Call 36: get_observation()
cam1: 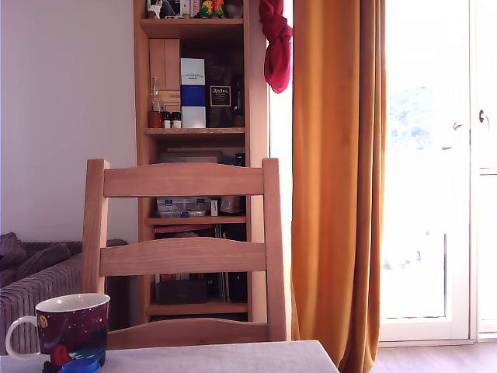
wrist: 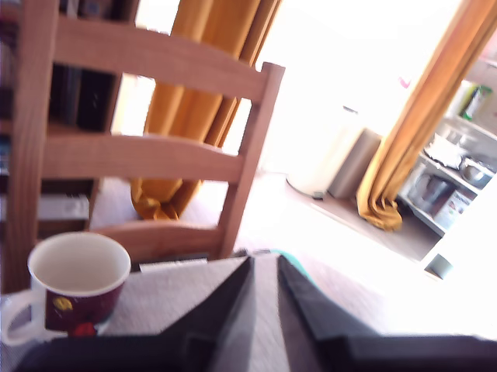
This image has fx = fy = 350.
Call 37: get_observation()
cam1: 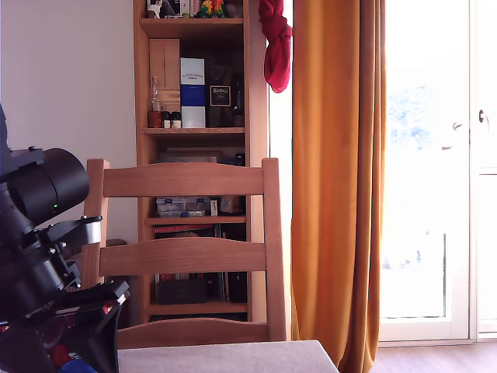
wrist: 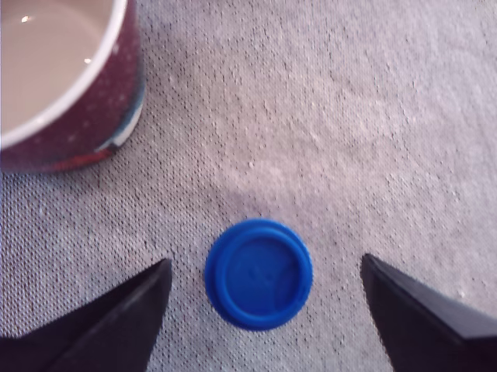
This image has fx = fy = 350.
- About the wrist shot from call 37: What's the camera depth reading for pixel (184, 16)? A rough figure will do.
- 16 centimetres
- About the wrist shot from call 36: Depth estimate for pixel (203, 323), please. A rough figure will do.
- 8 centimetres
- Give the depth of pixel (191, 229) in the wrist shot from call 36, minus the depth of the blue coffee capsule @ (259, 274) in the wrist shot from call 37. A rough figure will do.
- 46 centimetres
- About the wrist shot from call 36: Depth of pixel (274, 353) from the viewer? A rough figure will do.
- 39 centimetres
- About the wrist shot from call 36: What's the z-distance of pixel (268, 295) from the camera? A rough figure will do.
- 46 centimetres
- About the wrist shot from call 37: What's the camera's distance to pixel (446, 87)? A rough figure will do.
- 18 centimetres
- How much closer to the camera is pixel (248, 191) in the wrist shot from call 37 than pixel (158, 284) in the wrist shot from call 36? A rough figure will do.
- 25 centimetres
